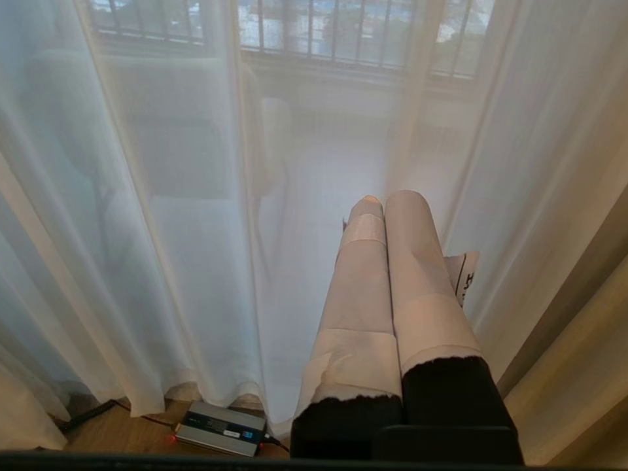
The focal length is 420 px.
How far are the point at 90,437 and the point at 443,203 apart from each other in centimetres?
108.8

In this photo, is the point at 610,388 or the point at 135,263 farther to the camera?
the point at 135,263

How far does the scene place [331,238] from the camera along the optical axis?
67.6cm

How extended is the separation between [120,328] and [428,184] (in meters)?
0.720

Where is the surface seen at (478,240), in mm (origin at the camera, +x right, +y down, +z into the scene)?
(251, 8, 620)

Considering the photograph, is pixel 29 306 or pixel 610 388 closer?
pixel 610 388

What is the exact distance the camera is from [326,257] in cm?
71.2

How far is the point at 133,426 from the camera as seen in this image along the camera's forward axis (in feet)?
3.758

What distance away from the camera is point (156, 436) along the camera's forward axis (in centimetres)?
113.0

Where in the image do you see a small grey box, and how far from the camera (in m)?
[221, 428], 1.121 m

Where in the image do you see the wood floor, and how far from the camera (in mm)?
(125, 434), 1133 mm

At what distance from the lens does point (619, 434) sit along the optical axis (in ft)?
2.025

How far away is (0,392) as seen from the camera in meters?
1.020

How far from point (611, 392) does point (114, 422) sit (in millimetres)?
1155

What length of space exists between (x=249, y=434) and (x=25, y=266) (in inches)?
26.37

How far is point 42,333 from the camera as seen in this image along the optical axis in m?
0.907

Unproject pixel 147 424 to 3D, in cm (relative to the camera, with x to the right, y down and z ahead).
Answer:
(-44.1, 50.5, 114.8)

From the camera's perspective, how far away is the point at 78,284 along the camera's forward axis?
0.801m
